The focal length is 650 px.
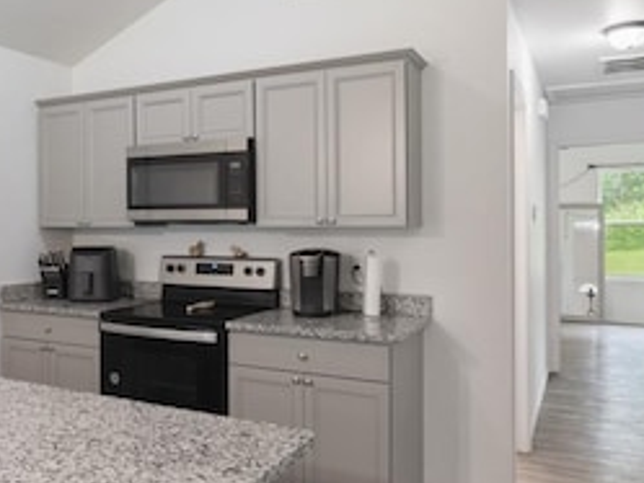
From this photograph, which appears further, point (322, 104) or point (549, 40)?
point (549, 40)

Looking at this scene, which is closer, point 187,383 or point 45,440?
point 45,440

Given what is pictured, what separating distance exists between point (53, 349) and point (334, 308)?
1.55 metres

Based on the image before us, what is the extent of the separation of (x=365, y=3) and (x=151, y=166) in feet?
4.65

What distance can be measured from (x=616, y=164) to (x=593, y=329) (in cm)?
207

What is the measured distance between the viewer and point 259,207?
335 centimetres

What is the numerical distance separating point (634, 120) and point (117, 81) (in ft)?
15.0

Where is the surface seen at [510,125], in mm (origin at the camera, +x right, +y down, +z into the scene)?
(843, -549, 3233)

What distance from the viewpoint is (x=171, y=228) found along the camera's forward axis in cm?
383

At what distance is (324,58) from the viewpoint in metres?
3.48

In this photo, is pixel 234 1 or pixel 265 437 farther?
pixel 234 1

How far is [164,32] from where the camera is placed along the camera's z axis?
3.82 metres

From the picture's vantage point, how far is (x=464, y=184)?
3278 millimetres

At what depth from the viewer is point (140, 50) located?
3886 millimetres

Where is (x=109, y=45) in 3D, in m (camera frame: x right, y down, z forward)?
(-1.37, -1.25, 3.97)

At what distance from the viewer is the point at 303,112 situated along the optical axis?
3229mm

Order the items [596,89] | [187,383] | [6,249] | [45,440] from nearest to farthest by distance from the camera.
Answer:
[45,440] < [187,383] < [6,249] < [596,89]

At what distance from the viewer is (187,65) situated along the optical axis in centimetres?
377

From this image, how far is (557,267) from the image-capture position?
21.0 feet

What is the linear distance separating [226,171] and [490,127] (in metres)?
1.29

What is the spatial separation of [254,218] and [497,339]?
50.9 inches

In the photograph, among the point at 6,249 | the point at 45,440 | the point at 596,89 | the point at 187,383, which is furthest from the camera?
the point at 596,89

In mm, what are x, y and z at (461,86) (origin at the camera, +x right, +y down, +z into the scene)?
(634, -749, 3276)
